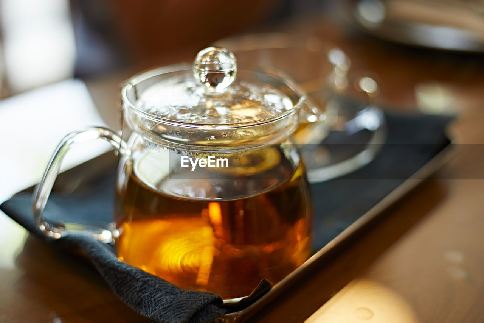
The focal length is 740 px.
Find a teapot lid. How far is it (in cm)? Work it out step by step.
Pixel: (212, 94)
Edge pixels: (138, 93), (292, 102)
Apparent span = sqrt((292 - 138)^2 + (102 - 93)^2) = 154 px
Real span: about 8.2 cm
Distance = focal length * real span / apparent span = 740 * 8.2 / 154 = 39.4 cm
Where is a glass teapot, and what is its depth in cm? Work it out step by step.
Pixel: (203, 177)
Edge pixels: (202, 289), (205, 49)
Apparent span = sqrt((205 - 202)^2 + (289 - 49)^2) = 240 px
Real span: about 12.5 cm
Distance = focal length * real span / apparent span = 740 * 12.5 / 240 = 38.5 cm
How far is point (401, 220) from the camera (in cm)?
47.6
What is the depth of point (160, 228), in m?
0.381
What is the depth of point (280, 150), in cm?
40.2
